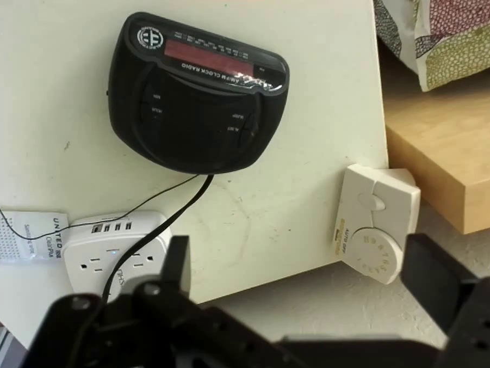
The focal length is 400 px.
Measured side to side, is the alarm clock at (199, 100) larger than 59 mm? yep
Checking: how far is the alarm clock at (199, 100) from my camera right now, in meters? 0.29 m
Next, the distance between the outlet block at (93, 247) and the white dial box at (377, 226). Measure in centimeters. 26 cm
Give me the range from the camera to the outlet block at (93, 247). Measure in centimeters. 36 cm
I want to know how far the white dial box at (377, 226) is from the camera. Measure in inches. 15 in
